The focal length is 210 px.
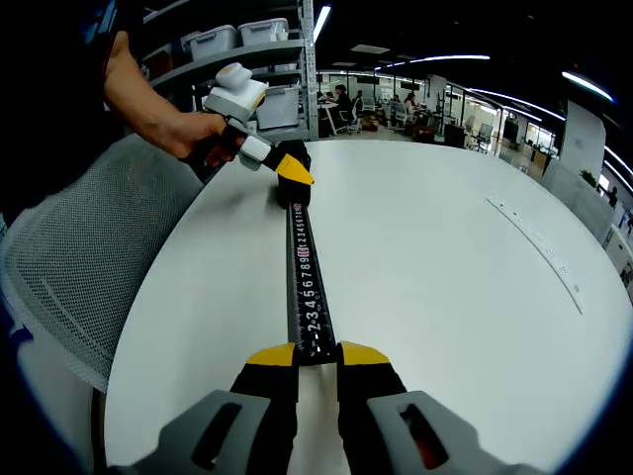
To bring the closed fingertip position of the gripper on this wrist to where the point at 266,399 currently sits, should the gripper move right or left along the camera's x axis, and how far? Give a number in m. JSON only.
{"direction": "left", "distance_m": 0.023}

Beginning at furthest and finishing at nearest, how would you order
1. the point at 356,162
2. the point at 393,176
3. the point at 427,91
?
the point at 427,91 > the point at 356,162 > the point at 393,176

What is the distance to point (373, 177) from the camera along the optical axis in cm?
37.6

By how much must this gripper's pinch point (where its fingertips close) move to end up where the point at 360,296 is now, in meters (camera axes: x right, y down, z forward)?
(0.031, -0.017, 0.052)

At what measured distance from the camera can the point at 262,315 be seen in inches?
6.50

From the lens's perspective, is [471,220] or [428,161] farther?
[428,161]

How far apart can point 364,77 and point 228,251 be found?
6.64m

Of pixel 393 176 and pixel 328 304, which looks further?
pixel 393 176

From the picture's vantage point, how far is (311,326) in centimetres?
12.4

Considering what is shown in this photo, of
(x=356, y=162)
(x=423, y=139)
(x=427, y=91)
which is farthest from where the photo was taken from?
(x=427, y=91)

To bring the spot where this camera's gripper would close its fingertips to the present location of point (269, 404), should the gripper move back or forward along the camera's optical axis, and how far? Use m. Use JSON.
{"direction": "back", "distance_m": 0.072}

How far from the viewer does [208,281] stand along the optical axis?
0.637 ft

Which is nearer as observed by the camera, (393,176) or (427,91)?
(393,176)

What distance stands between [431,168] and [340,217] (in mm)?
328

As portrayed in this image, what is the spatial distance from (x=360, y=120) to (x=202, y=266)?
201.48 inches

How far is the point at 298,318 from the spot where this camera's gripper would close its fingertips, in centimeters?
2.3

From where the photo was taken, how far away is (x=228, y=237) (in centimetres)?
25.1

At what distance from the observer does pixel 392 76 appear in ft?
14.36

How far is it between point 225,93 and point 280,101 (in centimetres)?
104.9

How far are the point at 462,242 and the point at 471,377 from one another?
0.17 m

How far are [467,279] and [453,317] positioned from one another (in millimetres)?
55

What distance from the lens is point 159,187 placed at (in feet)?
0.93

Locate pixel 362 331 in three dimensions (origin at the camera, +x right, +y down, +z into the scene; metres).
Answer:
(0.033, 0.067, 0.151)

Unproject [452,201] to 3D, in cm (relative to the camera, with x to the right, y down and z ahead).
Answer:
(23.0, -7.5, 30.6)

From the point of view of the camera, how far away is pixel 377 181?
36.3 centimetres

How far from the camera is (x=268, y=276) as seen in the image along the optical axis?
7.83 inches

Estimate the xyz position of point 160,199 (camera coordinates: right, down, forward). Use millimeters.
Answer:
(-281, -80, 284)
